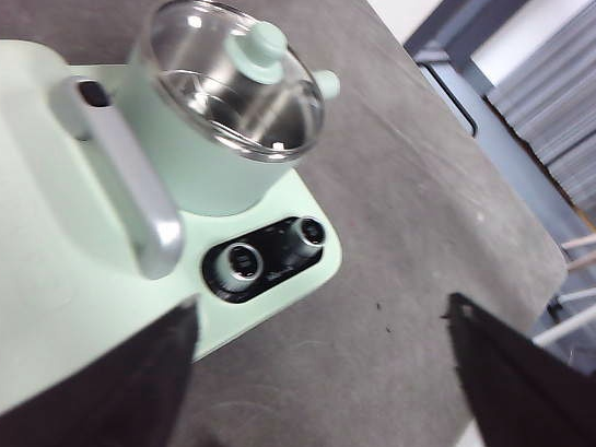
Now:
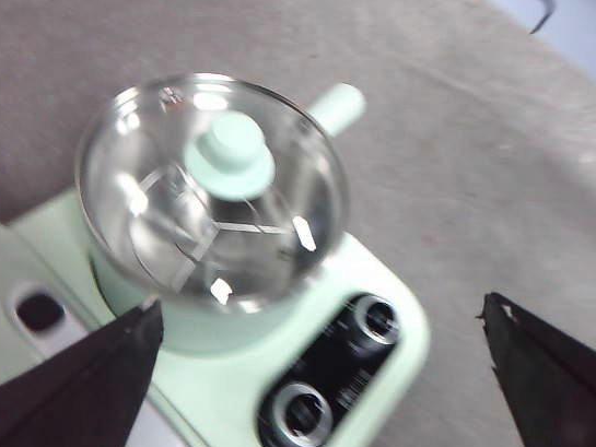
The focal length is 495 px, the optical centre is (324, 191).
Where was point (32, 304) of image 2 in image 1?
[90, 85]
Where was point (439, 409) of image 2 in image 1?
[331, 336]
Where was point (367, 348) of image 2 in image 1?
[296, 250]
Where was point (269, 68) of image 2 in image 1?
hidden
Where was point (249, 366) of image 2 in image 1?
[206, 227]
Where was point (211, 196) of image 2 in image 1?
[230, 75]
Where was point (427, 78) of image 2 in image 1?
[376, 119]
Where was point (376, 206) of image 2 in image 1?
[318, 185]
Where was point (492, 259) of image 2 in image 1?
[396, 254]
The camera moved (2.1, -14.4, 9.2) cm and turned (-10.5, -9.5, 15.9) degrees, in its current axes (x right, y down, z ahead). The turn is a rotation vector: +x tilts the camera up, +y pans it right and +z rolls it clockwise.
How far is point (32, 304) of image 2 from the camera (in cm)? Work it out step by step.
In image 1: (90, 85)
Lens distortion: small
Without the rotation = (90, 85) rotated by (10.5, 9.5, -15.9) degrees = (144, 54)
Disparity in y = 54 - 304 = -250 px
Pixels from centre = 54 - 191 = -137 px
Depth = (focal length * move down - pixels from centre * move ahead) / disparity = (495 * (-14.4) - (-137) * 9.2) / (-250) = (-7128 - (-1260.4)) / (-250) = -5867.6 / (-250) = 23.5 cm
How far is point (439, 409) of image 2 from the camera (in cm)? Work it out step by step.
In image 1: (331, 336)
Lens distortion: small
Without the rotation = (331, 336) rotated by (10.5, 9.5, -15.9) degrees = (438, 226)
Disparity in y = 226 - 409 = -183 px
Pixels from centre = 226 - 191 = 35 px
Depth = (focal length * move down - pixels from centre * move ahead) / disparity = (495 * (-14.4) - 35 * 9.2) / (-183) = (-7128 - 322) / (-183) = -7450 / (-183) = 40.7 cm
